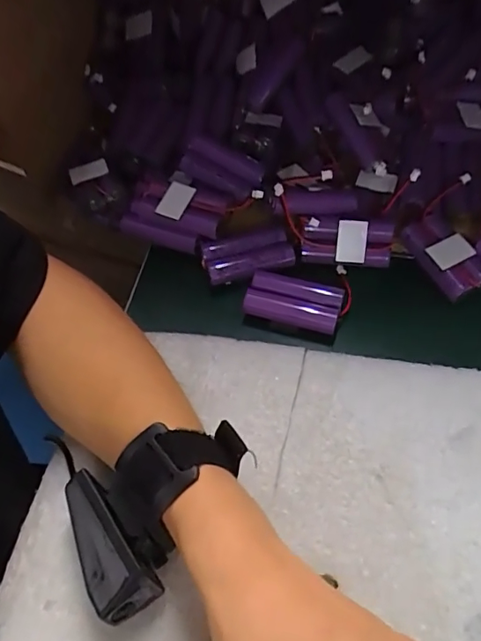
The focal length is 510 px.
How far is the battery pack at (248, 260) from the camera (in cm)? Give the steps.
Endpoints: (203, 268), (292, 246)
Actual size ≈ 6.9 cm
Size in pixels = √((292 - 203)² + (268 - 246)²) = 92 px
Distance from the camera = focal length · actual size / size in pixels = 510 · 6.9 / 92 = 38.2 cm
